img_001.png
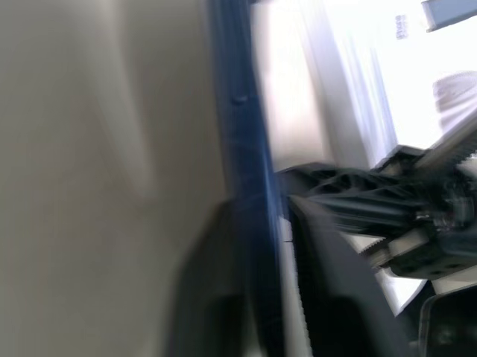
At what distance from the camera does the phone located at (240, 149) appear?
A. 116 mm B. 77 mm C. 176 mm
B.
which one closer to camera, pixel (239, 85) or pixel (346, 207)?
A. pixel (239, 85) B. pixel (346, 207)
A.
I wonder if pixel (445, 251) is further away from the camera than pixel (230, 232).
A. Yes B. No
A.
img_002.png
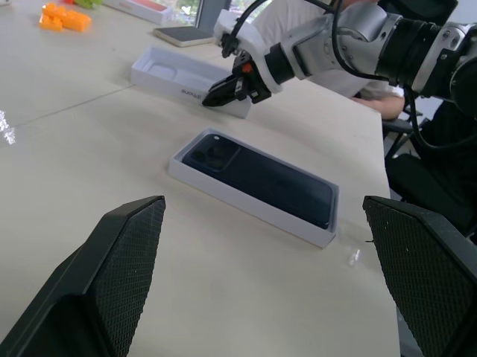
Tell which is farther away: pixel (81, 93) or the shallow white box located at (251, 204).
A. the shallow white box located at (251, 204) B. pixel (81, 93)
B.
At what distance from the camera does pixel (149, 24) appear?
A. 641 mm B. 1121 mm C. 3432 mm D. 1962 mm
A.
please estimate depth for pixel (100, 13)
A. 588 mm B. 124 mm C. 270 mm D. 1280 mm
A.
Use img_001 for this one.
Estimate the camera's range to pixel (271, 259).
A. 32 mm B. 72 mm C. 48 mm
B.
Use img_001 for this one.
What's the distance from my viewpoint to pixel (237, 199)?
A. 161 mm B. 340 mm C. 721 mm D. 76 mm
D.
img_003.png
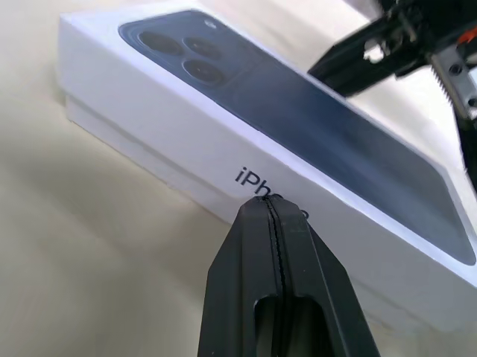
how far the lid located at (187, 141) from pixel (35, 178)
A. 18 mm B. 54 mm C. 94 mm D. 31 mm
B.
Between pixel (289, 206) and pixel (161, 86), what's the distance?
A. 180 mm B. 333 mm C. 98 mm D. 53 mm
D.
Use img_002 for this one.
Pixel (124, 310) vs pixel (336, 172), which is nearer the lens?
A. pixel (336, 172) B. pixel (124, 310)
B.
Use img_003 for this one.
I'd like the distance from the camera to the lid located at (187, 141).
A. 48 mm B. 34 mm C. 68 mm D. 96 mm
D.
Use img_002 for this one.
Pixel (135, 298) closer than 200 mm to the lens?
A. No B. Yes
B.
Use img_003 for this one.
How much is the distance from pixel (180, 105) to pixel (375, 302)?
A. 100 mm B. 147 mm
A.
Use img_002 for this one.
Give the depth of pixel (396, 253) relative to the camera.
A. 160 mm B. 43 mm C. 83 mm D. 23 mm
C.
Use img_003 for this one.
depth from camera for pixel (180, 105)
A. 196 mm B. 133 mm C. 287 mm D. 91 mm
D.
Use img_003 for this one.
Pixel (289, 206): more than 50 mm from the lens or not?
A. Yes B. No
A.
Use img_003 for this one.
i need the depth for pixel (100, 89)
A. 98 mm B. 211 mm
A.
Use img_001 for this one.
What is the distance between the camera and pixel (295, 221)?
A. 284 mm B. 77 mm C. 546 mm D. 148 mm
B.
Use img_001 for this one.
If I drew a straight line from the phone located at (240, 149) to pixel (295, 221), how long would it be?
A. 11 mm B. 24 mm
B.
